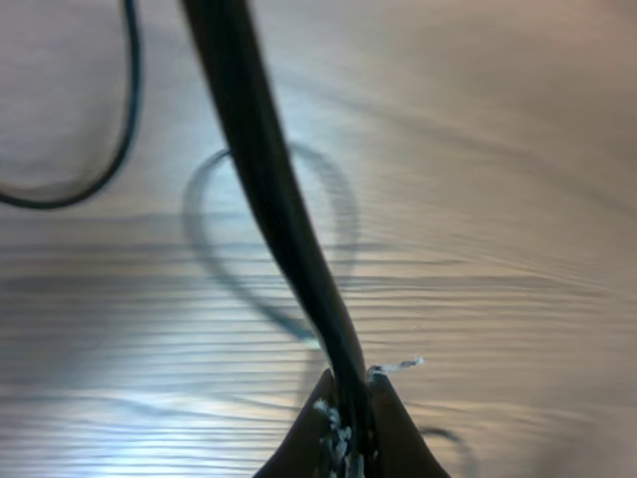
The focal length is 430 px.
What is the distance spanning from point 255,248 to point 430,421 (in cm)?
20.8

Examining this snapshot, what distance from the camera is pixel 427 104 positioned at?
0.994ft

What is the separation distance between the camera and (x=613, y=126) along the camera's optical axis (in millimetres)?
365

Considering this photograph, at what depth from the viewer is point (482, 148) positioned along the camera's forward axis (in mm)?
323

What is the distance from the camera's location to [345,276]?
30.3 cm

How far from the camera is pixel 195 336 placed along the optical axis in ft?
0.909

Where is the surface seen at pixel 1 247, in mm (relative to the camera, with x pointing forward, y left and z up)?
(239, 163, -4)

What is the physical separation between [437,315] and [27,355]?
0.265 metres

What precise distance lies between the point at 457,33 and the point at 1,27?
0.268 metres

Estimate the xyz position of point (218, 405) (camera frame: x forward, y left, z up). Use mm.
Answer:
(288, 65, -109)

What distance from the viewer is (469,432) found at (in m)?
0.364

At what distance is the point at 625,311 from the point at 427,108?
1.011 ft

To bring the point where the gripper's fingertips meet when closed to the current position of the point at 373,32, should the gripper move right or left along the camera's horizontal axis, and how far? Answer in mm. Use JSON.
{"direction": "right", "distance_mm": 28}

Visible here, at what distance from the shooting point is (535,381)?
0.381m

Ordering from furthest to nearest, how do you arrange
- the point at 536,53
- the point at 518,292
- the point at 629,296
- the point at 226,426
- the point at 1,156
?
the point at 629,296, the point at 518,292, the point at 536,53, the point at 226,426, the point at 1,156

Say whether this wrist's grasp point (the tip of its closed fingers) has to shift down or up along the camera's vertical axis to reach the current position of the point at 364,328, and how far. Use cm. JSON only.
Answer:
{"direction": "down", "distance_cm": 3.2}

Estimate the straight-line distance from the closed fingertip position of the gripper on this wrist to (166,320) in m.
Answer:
0.203

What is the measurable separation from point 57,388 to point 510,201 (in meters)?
0.335

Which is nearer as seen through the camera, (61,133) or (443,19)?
(61,133)

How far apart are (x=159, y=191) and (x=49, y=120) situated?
0.205 feet

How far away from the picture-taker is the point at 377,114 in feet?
0.958

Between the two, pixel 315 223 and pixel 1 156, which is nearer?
pixel 1 156

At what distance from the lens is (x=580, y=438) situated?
415 millimetres

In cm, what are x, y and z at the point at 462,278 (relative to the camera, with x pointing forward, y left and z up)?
(33.5, -11.6, -3.1)

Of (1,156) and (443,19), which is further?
(443,19)

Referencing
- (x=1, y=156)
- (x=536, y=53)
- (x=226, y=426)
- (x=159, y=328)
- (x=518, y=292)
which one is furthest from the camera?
(x=518, y=292)

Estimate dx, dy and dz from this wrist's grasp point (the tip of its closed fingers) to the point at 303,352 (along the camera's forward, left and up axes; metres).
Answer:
(0.207, 0.019, -0.045)
